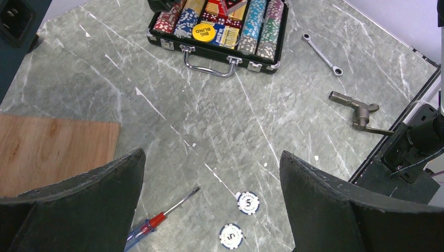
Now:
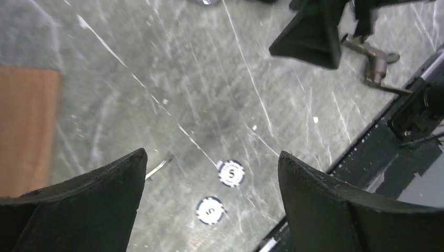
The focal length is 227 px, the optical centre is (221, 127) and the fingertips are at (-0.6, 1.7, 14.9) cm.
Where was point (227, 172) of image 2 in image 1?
[244, 201]
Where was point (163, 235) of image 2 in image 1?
out of view
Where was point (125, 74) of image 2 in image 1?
[165, 125]
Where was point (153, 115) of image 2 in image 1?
[185, 155]
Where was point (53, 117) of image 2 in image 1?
[112, 156]
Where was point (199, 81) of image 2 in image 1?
[220, 129]
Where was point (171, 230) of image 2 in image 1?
out of view
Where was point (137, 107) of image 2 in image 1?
[173, 149]
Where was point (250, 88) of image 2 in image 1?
[260, 134]
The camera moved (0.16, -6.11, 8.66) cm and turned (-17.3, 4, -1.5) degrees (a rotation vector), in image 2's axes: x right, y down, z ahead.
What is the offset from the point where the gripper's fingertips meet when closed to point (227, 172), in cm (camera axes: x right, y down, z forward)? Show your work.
Same point in image 1: (244, 201)
Lens distortion: small
Without the rotation = (244, 201) rotated by (17.3, -4, 1.5) degrees = (226, 130)
Parallax in y = 130 - 172 = -42 px
Pixels from centre = 130 - 127 = 3 px
Depth = (focal length * move down - pixels from centre * move ahead) / parallax = (227 * (-6.11) - 3 * 8.66) / (-42) = (-1386.97 - 25.98) / (-42) = -1412.95 / (-42) = 33.6 cm
Right of the camera = (x - centre x) * depth / focal length = (227 - 221) * 33.6 / 227 = 0.9 cm
Down from the camera = (y - centre y) * depth / focal length = (172 - 127) * 33.6 / 227 = 6.7 cm
Offset = (right, down, depth) - fingertips = (0.9, 6.7, 33.6) - (-0.6, 1.7, 14.9) = (1.5, 5.0, 18.7) cm
Between the fingers? no
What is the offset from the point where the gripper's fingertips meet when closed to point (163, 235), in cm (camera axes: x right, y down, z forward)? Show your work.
Same point in image 1: out of view, so can't triangulate
Depth ≈ 32.4 cm
Right of the camera = (x - centre x) * depth / focal length = (163 - 221) * 32.4 / 227 = -8.3 cm
Down from the camera = (y - centre y) * depth / focal length = (235 - 127) * 32.4 / 227 = 15.4 cm
Offset = (right, down, depth) - fingertips = (-8.3, 15.4, 32.4) - (-0.6, 1.7, 14.9) = (-7.7, 13.7, 17.5) cm
Between the fingers? no
